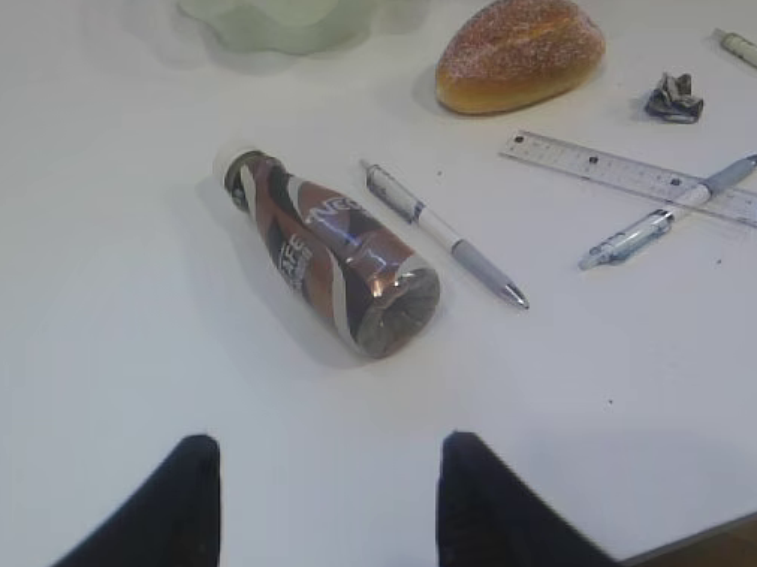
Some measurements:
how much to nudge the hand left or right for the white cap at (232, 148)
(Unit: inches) left 2.2
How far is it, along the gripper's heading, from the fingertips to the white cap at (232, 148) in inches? 13.9
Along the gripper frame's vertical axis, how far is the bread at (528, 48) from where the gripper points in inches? up 1.9
